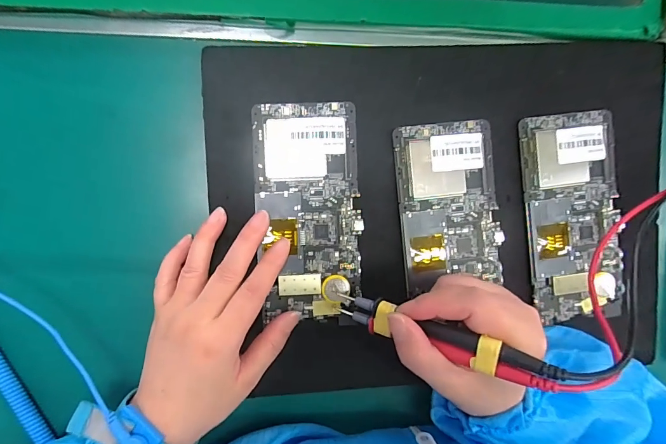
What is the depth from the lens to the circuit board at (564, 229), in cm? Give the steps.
Edges: (564, 114), (582, 315)
Actual size across the line of sight ~ 15.3 cm
Size in pixels = sqrt((582 - 564)**2 + (315 - 114)**2) = 202 px
Focal length ~ 370 px
Distance = focal length * actual size / size in pixels = 370 * 15.3 / 202 = 28.0 cm
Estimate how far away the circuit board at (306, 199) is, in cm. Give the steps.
Edges: (300, 103), (316, 319)
Actual size across the line of sight ~ 15.3 cm
Size in pixels = sqrt((316 - 300)**2 + (319 - 103)**2) = 217 px
Distance = focal length * actual size / size in pixels = 370 * 15.3 / 217 = 26.1 cm
